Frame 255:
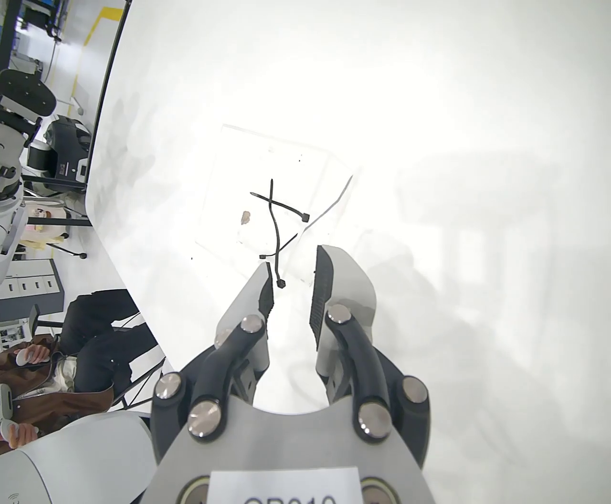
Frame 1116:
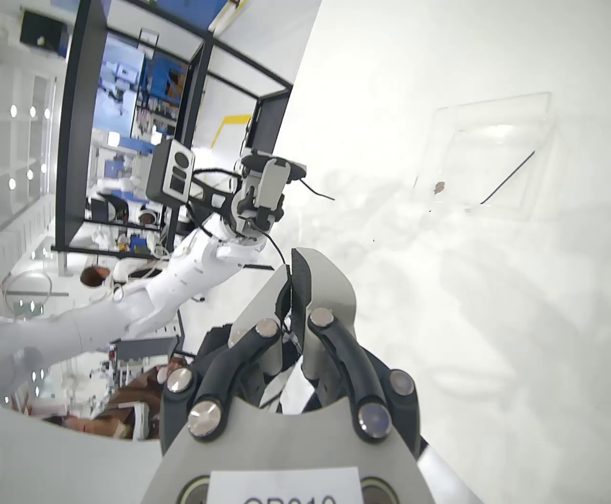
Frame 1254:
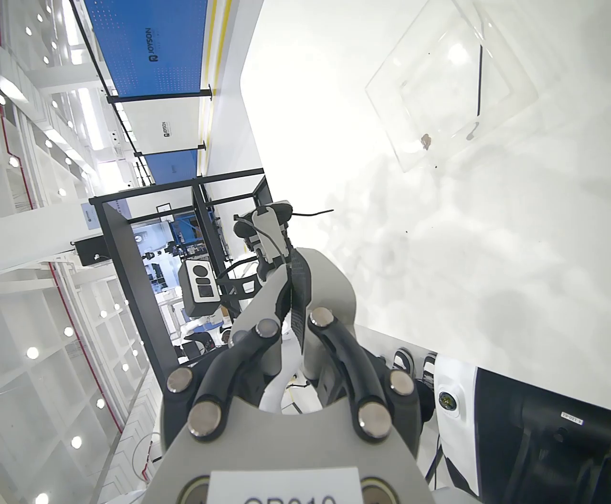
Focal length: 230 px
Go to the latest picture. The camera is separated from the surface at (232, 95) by 2257 mm.
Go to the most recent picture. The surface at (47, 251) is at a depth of 1955 mm.
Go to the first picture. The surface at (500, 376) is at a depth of 122 mm.
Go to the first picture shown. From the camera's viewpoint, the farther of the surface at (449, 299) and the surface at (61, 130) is the surface at (61, 130).
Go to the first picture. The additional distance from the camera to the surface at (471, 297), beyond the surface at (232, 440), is 68 mm.
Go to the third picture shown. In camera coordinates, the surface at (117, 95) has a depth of 2242 mm.
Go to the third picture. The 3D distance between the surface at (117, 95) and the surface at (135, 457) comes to 4851 mm.
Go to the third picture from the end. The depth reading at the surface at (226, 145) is 230 mm.
